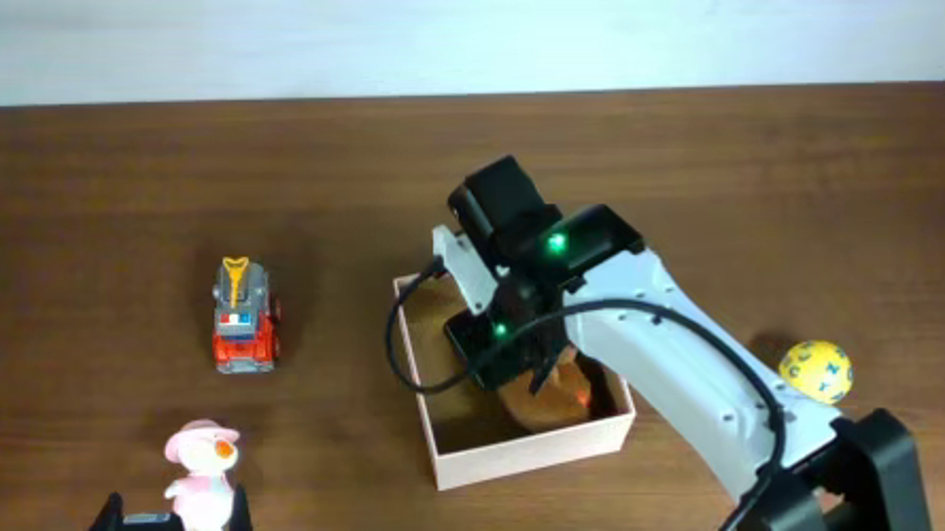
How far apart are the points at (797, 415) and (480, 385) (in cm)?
30.8
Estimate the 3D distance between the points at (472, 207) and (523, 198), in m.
0.04
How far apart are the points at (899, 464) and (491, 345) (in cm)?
35.3
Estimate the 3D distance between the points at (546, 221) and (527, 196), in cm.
2.3
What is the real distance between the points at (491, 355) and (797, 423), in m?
0.32
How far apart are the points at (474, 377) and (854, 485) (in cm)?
31.8
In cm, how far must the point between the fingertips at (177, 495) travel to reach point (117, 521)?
5.0
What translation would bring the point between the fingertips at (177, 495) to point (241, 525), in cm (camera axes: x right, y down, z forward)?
6.0, 1.7, -4.2
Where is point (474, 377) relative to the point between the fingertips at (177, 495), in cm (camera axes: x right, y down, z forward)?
23.6, -9.4, 0.1
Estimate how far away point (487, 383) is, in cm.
76.9
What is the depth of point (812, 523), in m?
0.47
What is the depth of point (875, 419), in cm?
49.2
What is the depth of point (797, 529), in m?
0.47
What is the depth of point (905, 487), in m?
0.49
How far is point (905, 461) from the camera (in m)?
0.49
